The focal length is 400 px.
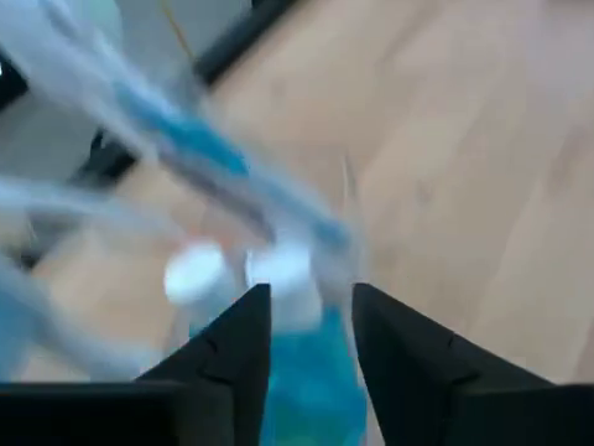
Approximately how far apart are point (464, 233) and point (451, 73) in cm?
14.1

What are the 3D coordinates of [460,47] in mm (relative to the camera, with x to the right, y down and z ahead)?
(128, -137, 322)

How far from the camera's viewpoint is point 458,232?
0.232 metres

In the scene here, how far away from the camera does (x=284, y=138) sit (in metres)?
0.294

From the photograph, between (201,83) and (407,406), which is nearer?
(407,406)

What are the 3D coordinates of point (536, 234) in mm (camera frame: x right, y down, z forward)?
(129, 6, 224)

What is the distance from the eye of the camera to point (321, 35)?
0.360 metres

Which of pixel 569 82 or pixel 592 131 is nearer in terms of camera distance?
pixel 592 131

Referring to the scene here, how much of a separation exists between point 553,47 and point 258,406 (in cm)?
34.1

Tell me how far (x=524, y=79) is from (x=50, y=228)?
352 millimetres

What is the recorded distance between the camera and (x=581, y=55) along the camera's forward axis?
0.297m

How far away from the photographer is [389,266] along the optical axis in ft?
0.741

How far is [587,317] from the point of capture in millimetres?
197

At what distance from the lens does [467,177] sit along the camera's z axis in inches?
9.93

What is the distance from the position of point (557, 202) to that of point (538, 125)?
0.062 m

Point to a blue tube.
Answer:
[298, 359]

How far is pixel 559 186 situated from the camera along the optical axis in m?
0.239

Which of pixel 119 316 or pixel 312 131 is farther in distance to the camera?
pixel 312 131
